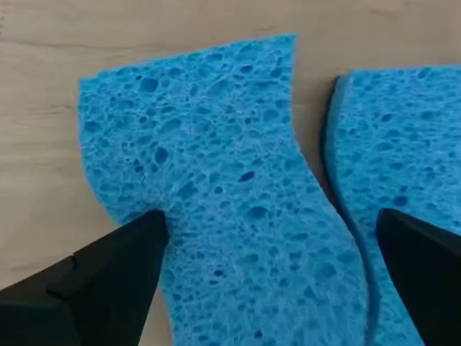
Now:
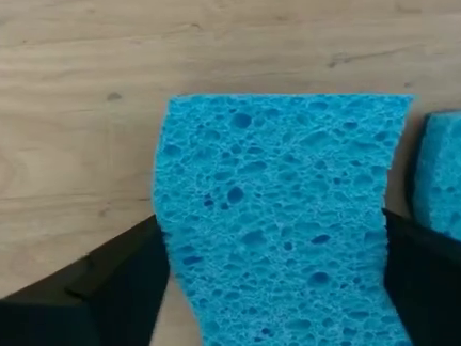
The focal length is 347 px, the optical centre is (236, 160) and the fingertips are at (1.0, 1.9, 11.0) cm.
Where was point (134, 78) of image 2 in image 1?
[8, 155]
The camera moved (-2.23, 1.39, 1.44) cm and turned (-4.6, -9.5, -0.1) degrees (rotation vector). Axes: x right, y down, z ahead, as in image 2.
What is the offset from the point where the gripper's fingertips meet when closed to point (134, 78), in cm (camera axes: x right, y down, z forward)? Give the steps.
In image 1: (8, 155)
Lens distortion: small
With the camera's turn undone = (8, 155) rotated by (4.6, 9.5, 0.1) degrees = (82, 128)
Shift in x = 82 - 134 = -52 px
Pixels from centre = 82 - 236 = -154 px
Depth = (focal length * move right - pixels from centre * move ahead) / shift = (347 * (-2.23) - (-154) * 1.44) / (-52) = (-773.81 - (-221.76)) / (-52) = -552.05 / (-52) = 10.6 cm
Right of the camera = (x - centre x) * depth / focal length = (134 - 236) * 10.6 / 347 = -3.1 cm
Down from the camera = (y - centre y) * depth / focal length = (78 - 160) * 10.6 / 347 = -2.5 cm
From the fingertips = (right, down, depth) - fingertips = (-3.1, -2.5, 10.6) - (1.0, 1.9, 11.0) = (-4.1, -4.4, -0.4) cm
Is that point where the fingertips would close? no
